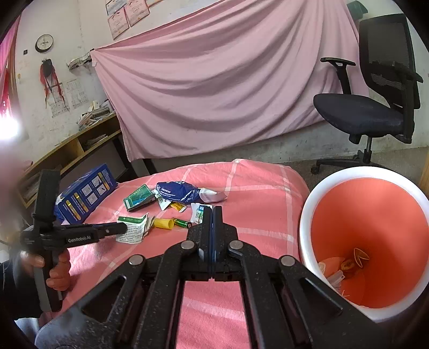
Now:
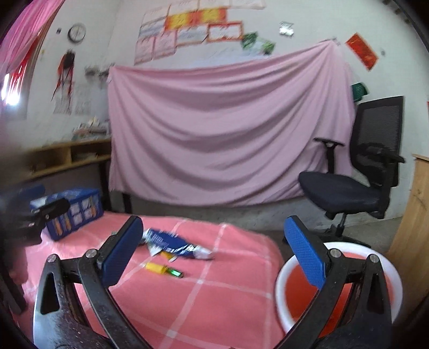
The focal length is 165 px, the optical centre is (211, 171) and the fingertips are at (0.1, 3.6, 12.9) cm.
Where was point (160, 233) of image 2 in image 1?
[167, 185]
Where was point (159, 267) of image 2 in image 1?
[167, 221]
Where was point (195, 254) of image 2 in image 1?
[203, 198]
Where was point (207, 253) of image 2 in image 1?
[213, 194]
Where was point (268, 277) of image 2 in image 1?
[289, 213]
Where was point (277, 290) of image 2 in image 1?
[301, 228]
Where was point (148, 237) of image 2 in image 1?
[157, 192]
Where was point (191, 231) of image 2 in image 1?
[202, 174]
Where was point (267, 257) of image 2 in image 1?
[287, 189]
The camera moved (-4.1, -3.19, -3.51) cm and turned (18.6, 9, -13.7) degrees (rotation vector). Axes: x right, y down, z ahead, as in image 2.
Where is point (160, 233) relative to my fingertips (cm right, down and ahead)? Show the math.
In image 1: (167, 185)
Lens distortion: too large to triangulate
Estimated depth ≈ 30.6 cm
Right of the camera ≈ -10.3 cm
Down from the camera ≈ 12.6 cm
From the fingertips = (right, down, depth) − fingertips = (-10.3, 12.6, 30.6) − (0.1, 3.6, 12.9) = (-10.4, 9.0, 17.7) cm
Between the fingers? no
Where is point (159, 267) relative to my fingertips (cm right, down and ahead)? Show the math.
In image 1: (167, 221)
Lens distortion: too large to triangulate
Estimated depth ≈ 22.1 cm
Right of the camera ≈ -8.2 cm
Down from the camera ≈ 15.3 cm
From the fingertips = (right, down, depth) − fingertips = (-8.2, 15.3, 22.1) − (0.1, 3.6, 12.9) = (-8.3, 11.7, 9.2) cm
Between the fingers? no
